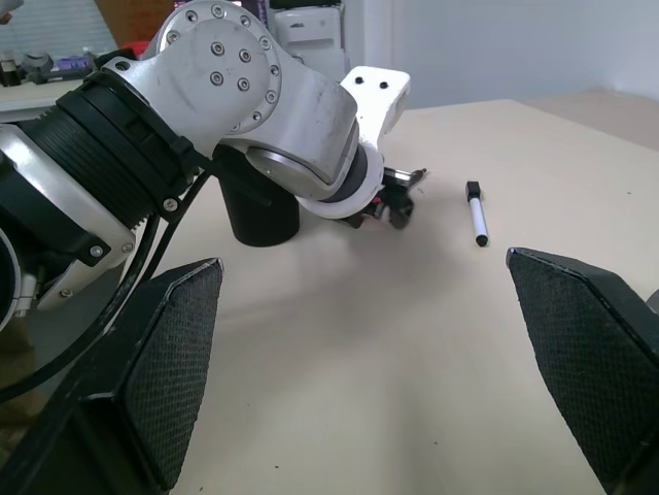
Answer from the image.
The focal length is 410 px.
The surface at 187,179 is at a depth of 18.0cm.
The camera is separated from the surface at 146,332 by 6.4cm.
The depth at the surface at 399,191 is 29.6cm.
From where the picture was taken, the surface at 584,421 is about 7.2cm away.
